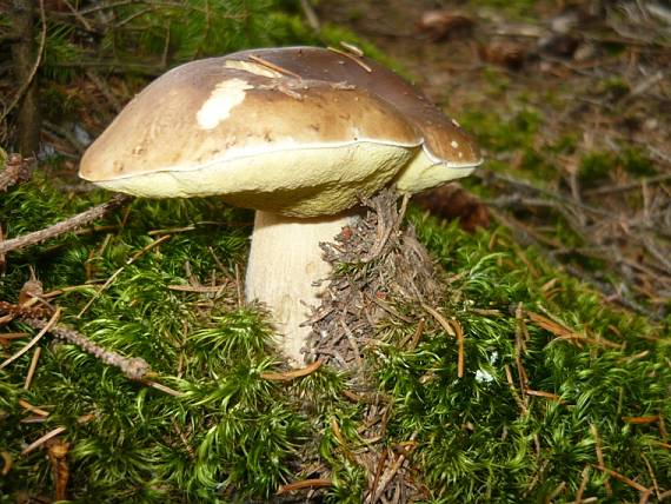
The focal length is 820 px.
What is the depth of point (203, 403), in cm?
23.6
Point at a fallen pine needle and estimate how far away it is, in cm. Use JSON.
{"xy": [121, 270], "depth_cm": 28.1}
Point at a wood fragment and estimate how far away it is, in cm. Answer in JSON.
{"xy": [92, 347], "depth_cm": 23.0}
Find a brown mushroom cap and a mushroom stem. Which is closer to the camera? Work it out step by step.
Brown mushroom cap: pixel (278, 132), depth: about 21.0 cm
Mushroom stem: pixel (290, 272), depth: about 26.9 cm
Depths: 21.0 < 26.9
Closer: brown mushroom cap
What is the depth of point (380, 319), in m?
0.260
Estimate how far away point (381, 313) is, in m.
0.262
